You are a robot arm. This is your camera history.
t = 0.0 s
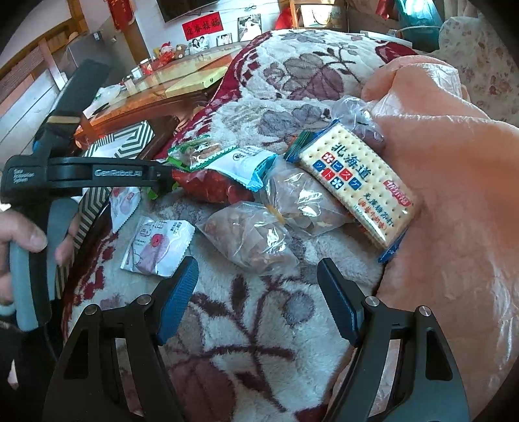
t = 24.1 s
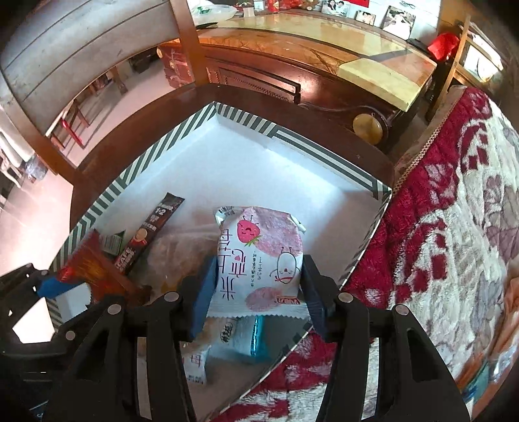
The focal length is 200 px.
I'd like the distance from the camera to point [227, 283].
About 10.6 centimetres.
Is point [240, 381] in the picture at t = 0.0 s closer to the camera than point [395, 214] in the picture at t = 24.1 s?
Yes.
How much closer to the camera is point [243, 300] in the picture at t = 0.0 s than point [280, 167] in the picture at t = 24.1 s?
5.5 centimetres.
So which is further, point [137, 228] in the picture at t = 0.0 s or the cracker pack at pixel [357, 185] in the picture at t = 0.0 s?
Point [137, 228] in the picture at t = 0.0 s.
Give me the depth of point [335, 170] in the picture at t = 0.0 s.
About 14.9 centimetres.
